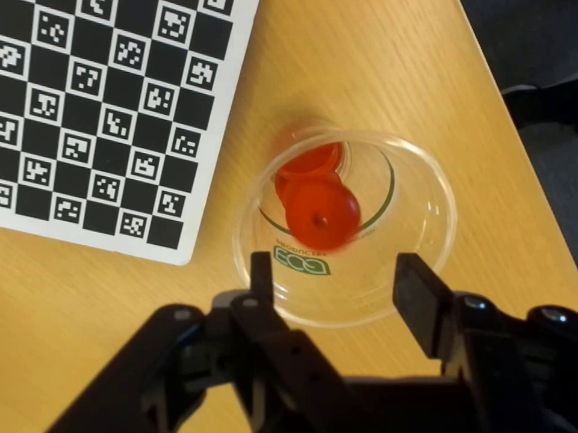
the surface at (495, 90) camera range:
28.4 cm
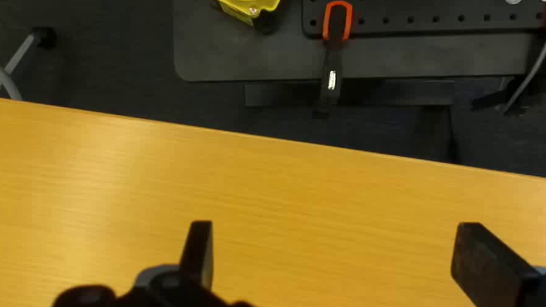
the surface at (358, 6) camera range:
50.2 cm
